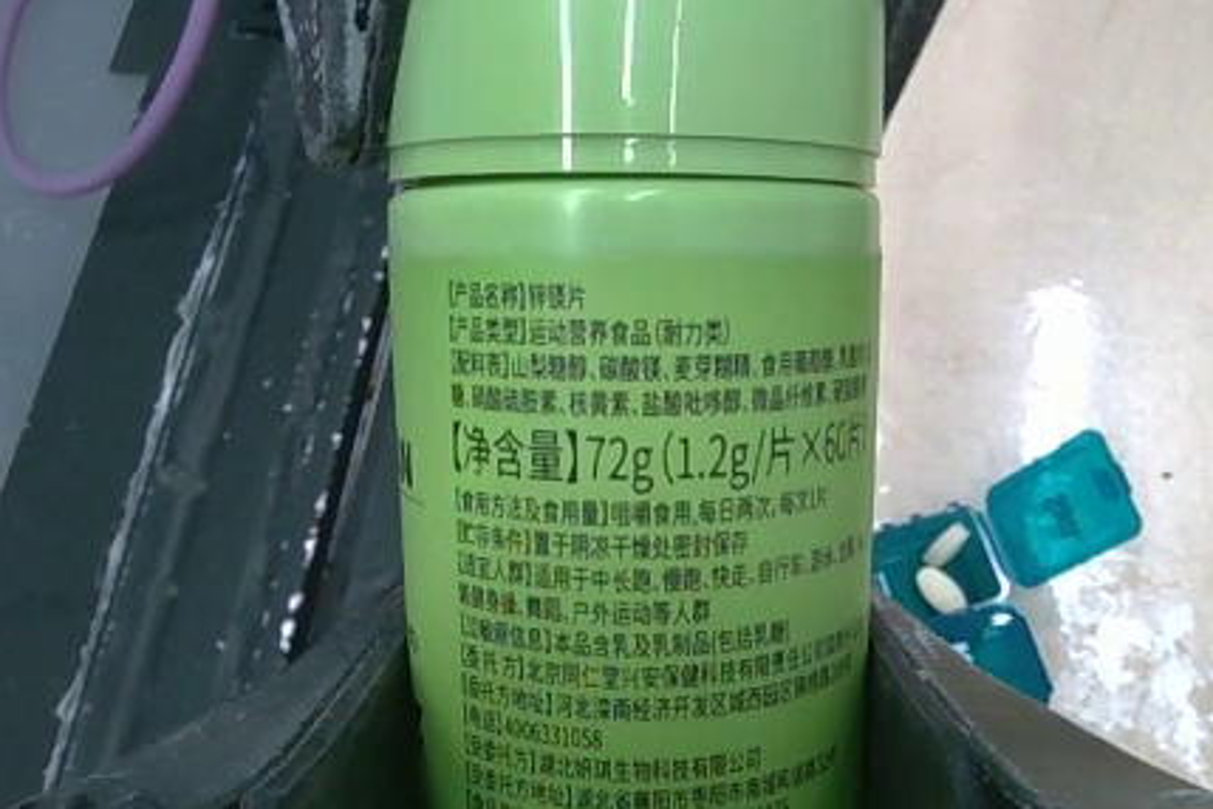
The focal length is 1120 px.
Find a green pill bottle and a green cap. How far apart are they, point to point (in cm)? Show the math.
Green pill bottle: pixel (640, 125), depth ≈ 8.7 cm
Green cap: pixel (702, 60), depth ≈ 8.7 cm
Difference across the image ≈ 0.7 cm
Depth difference = 8.7 − 8.7 = 0.0 cm
Distance = √(difference across the image² + depth difference²) = √(0.7² + 0.0²) = 0.7 cm
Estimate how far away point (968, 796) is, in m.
0.09
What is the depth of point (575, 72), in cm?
8.7
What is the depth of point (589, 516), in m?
0.10
